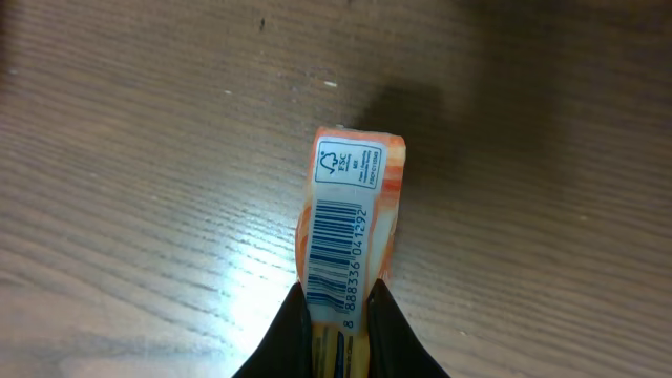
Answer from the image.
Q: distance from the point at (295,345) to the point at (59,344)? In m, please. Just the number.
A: 0.169
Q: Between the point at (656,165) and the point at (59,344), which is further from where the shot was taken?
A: point at (59,344)
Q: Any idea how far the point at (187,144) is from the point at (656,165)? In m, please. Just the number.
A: 0.194
